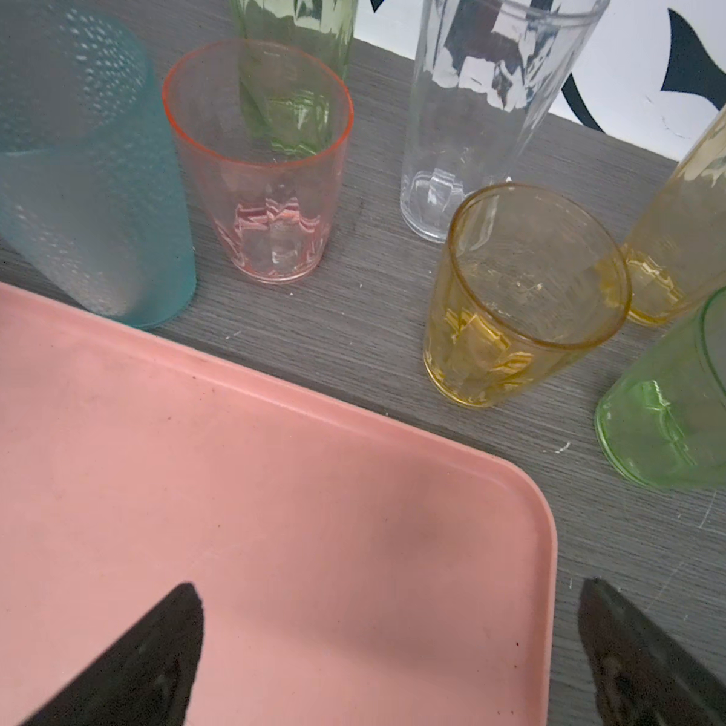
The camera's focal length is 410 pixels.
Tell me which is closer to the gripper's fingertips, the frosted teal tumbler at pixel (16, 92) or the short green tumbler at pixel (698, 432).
short green tumbler
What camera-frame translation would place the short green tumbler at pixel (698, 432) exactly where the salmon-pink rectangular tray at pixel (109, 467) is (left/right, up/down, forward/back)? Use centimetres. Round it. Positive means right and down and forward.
[-27, 2, 1]
